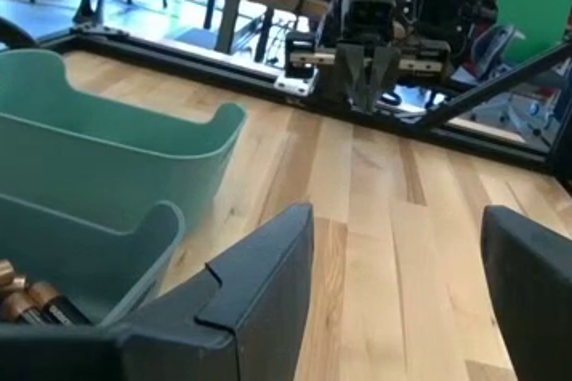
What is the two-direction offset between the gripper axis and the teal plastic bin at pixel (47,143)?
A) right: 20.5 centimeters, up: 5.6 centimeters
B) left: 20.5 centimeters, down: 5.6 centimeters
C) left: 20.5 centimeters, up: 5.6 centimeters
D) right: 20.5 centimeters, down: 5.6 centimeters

B

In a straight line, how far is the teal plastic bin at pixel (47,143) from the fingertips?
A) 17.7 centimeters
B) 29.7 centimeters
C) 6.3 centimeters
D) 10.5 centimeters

B

